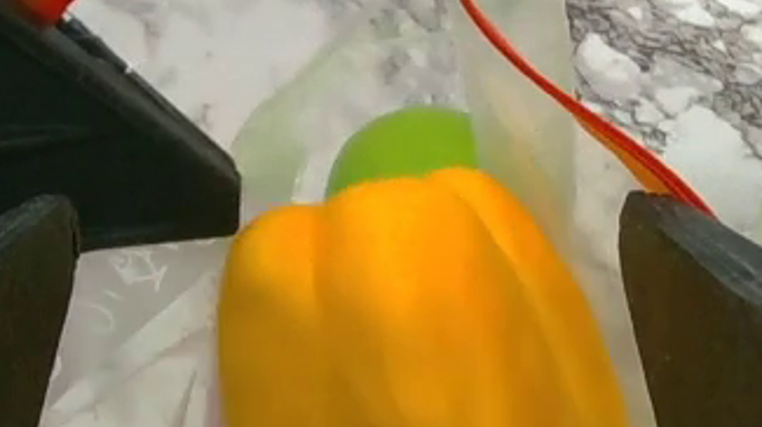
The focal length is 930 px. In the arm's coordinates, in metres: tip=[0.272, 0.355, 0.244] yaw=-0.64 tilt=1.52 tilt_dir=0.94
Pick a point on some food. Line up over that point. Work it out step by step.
Food: at (423, 400)
Going straight down, the gripper lands at: (422, 328)
Error right in the picture ≈ -0.001 m
Error up in the picture ≈ -0.012 m
Picture right, in the arm's axes = (cos(yaw), sin(yaw)) = (cos(-0.64), sin(-0.64)) = (0.802, -0.597)
Picture up, in the arm's axes = (-sin(yaw), cos(yaw)) = (0.597, 0.802)
Move = error right * picture right + error up * picture up = -0.001 * (0.802, -0.597) + (-0.012) * (0.597, 0.802) = (-0.008, -0.009) m
Target = tip + move = (0.272, 0.355) + (-0.008, -0.009) = (0.264, 0.346) m
Distance to move = sqrt((-0.008)^2 + (-0.009)^2) = 0.012 m
Lined up before the move (within 0.02 m)? 0.012 < 0.02, so yes
